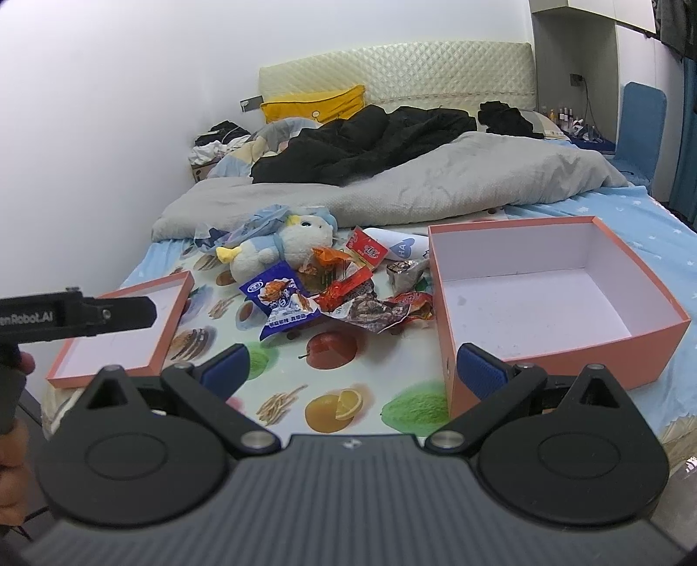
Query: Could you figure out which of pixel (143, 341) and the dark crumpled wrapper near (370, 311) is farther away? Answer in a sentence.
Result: Between pixel (143, 341) and the dark crumpled wrapper near (370, 311), the greater distance from the camera belongs to pixel (143, 341).
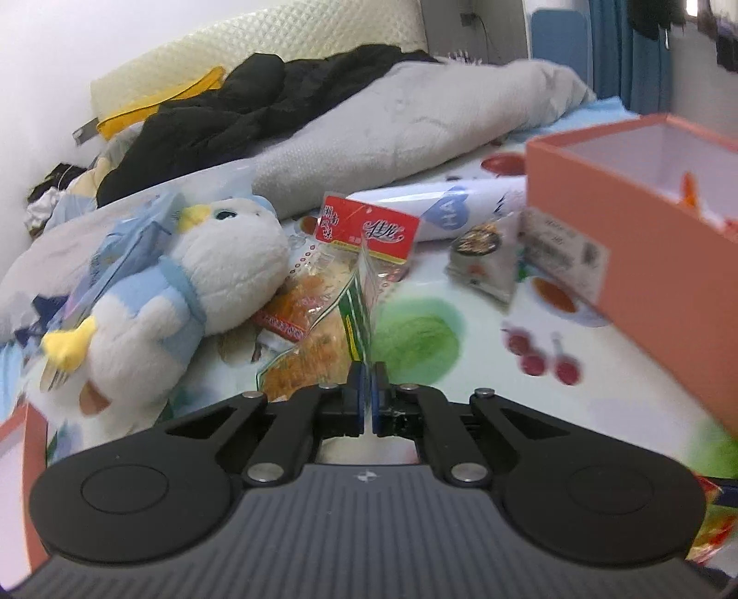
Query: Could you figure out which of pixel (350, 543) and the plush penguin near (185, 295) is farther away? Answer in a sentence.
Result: Between pixel (350, 543) and the plush penguin near (185, 295), the greater distance from the camera belongs to the plush penguin near (185, 295).
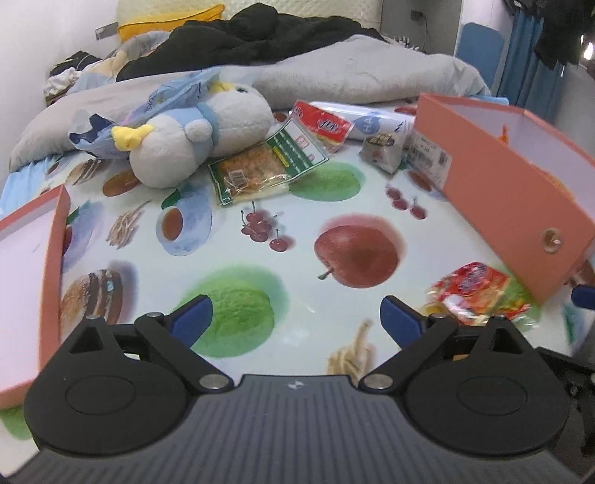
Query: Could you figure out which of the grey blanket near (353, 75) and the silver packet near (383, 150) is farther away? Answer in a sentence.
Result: Between the grey blanket near (353, 75) and the silver packet near (383, 150), the greater distance from the camera belongs to the grey blanket.
